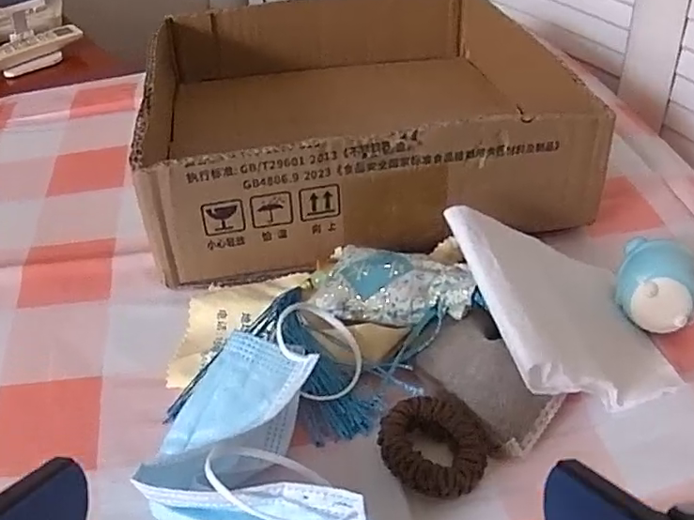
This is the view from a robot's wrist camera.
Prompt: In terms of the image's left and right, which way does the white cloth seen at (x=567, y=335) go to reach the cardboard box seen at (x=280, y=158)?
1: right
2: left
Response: 2

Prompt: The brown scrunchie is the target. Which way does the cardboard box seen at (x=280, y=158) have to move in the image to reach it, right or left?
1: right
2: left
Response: 1

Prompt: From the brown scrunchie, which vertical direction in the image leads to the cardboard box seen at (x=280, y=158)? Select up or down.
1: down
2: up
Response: 2

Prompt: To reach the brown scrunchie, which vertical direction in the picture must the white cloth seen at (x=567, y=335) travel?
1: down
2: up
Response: 1

